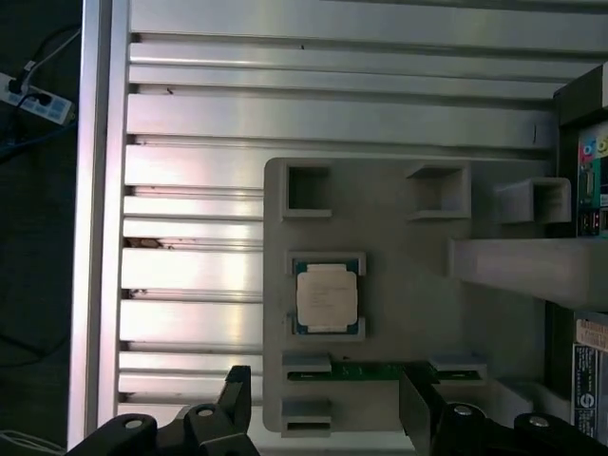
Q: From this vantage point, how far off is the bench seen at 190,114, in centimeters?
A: 28.8 cm
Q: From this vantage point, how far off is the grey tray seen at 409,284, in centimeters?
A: 28.4 cm
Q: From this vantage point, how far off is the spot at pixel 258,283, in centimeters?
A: 28.7 cm
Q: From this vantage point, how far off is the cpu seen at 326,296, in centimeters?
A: 26.8 cm
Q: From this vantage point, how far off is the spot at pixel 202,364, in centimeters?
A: 28.8 cm
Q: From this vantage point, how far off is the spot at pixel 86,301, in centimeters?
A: 28.4 cm
